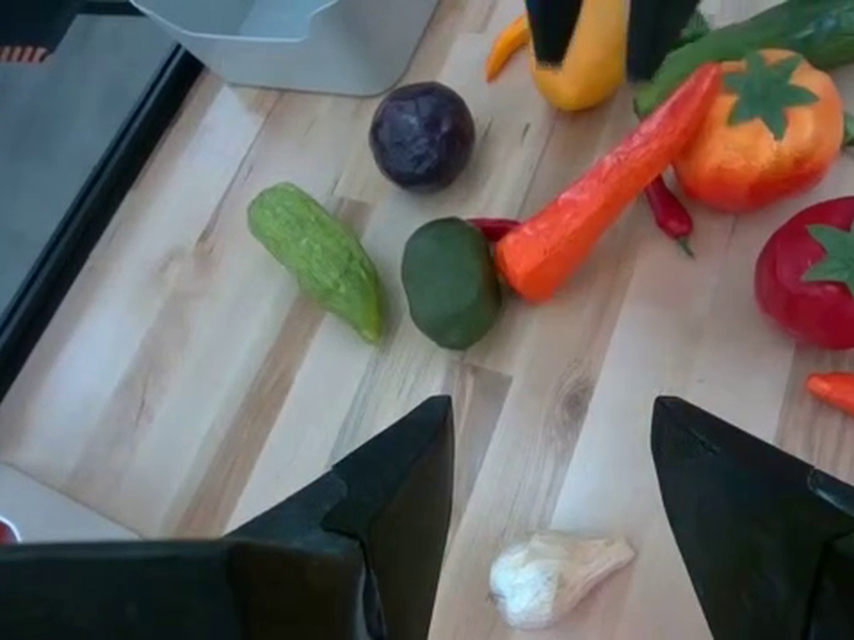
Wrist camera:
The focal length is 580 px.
Robot self-check: advance 10 centimeters in gripper direction; still short of the orange tomato at x=762, y=132? -> Yep
In order to align with the orange tomato at x=762, y=132, should the arm translate left or right? -> right
